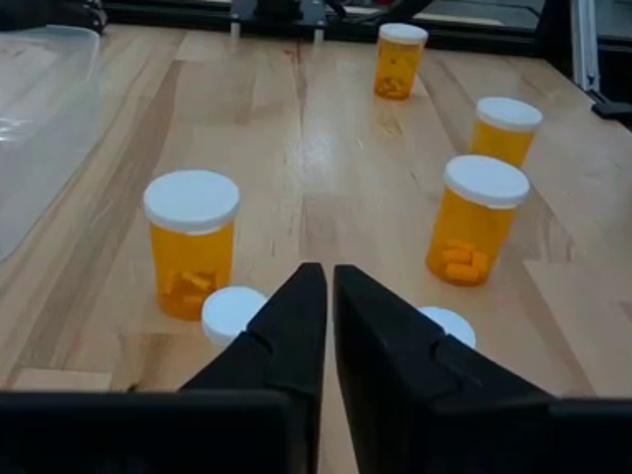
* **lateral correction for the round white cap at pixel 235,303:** left
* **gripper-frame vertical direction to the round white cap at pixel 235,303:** down
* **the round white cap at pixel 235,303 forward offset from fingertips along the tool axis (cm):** 8.9
